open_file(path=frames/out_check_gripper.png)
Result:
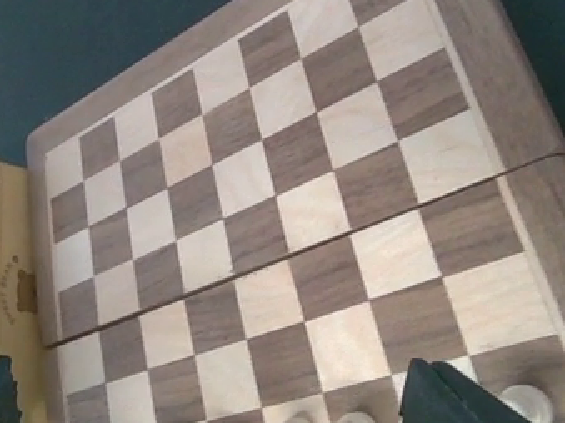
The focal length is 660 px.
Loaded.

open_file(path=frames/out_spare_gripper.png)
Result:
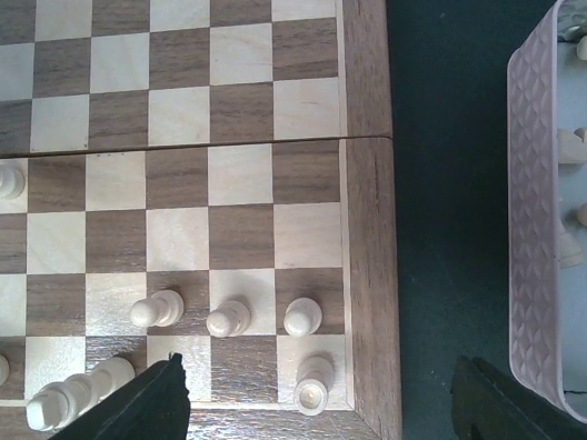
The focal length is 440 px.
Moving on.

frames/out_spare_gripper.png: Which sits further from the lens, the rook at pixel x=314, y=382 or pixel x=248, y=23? pixel x=248, y=23
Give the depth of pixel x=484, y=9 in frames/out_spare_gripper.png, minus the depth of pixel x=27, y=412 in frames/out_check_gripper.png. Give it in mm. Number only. -145
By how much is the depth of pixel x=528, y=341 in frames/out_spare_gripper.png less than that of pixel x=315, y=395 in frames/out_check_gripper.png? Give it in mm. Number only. 95
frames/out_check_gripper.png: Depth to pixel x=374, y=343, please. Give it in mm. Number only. 266
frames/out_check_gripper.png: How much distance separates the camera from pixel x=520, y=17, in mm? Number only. 284
